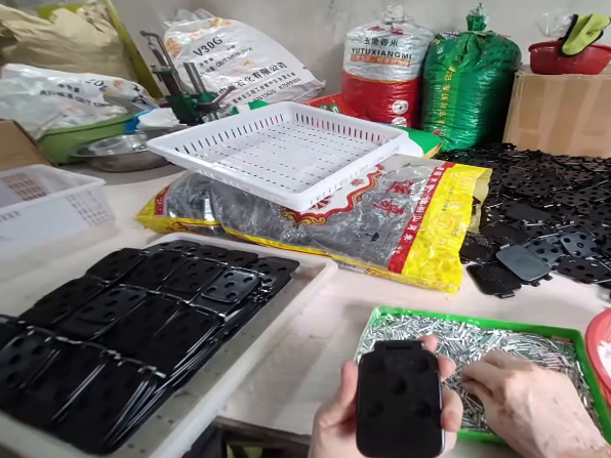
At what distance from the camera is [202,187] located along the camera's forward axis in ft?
2.132

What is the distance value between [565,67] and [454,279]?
2.544 ft

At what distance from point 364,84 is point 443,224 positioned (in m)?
0.868

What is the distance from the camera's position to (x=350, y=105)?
1.091m

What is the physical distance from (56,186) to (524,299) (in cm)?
111.1

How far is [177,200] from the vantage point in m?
0.677

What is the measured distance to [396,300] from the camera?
467 mm

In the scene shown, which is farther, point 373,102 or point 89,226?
point 373,102

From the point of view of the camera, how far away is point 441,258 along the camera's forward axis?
43.0 cm

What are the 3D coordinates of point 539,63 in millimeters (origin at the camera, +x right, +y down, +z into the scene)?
(610, -590, 691)

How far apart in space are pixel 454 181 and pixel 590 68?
0.619m

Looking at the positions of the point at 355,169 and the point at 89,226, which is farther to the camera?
the point at 89,226

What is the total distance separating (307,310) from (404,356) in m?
0.263

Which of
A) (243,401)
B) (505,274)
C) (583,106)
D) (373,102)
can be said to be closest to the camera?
(243,401)

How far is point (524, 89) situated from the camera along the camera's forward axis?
0.699m

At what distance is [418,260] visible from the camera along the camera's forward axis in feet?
1.451

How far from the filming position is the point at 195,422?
1.144 ft

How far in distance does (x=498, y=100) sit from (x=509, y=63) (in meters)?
0.135

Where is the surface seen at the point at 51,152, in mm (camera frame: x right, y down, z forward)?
(-789, -338, 1314)

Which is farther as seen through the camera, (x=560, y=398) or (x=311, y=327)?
(x=311, y=327)

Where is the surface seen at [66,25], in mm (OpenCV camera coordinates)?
(-827, -979, 1387)

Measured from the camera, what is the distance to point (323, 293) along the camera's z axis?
506 mm

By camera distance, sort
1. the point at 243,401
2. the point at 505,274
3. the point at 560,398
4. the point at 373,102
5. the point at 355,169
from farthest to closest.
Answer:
the point at 373,102, the point at 355,169, the point at 505,274, the point at 243,401, the point at 560,398
